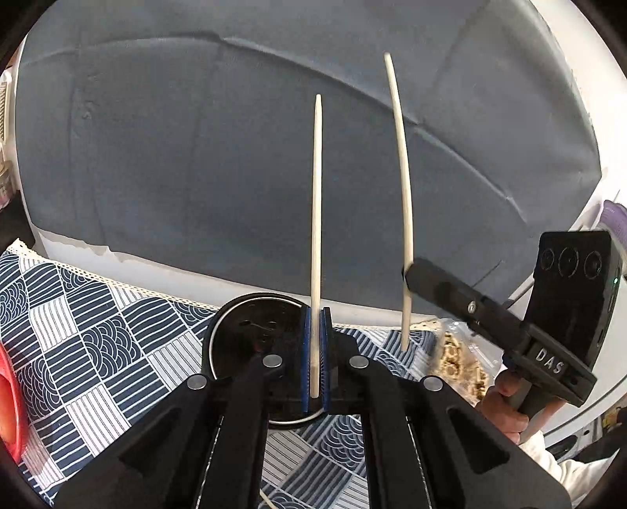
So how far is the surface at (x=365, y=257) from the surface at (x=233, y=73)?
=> 0.287 meters
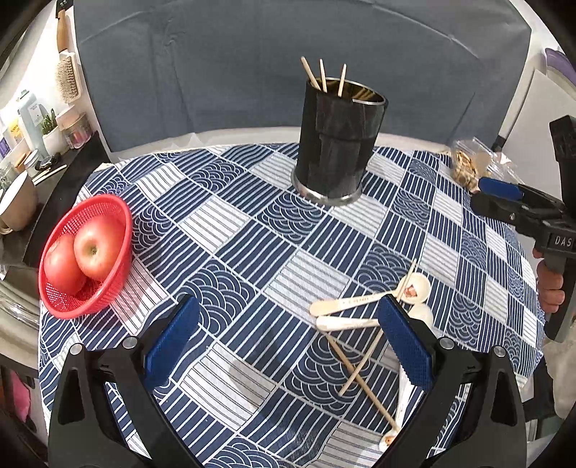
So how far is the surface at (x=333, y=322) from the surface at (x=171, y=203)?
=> 0.276 meters
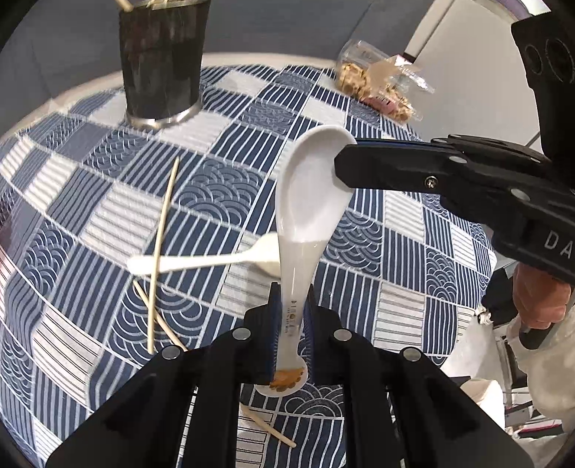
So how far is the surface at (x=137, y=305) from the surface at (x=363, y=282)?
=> 0.209 meters
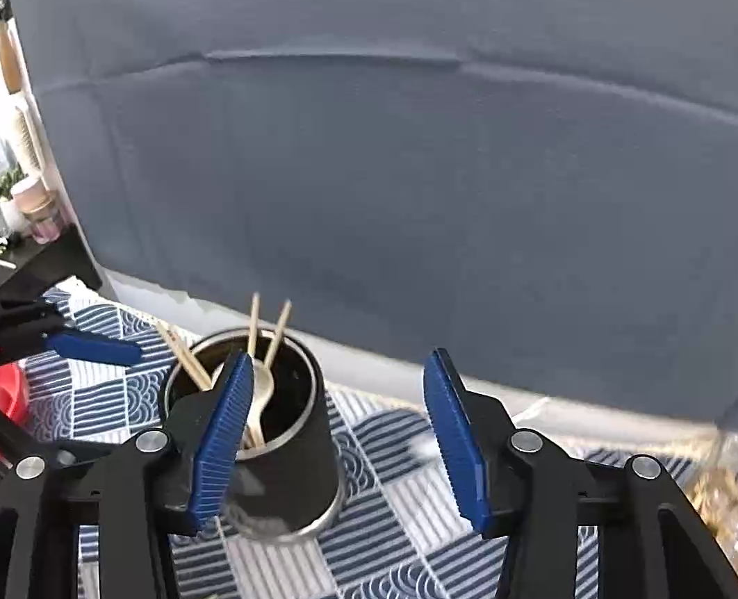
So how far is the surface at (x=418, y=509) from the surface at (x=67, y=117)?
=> 0.600 meters
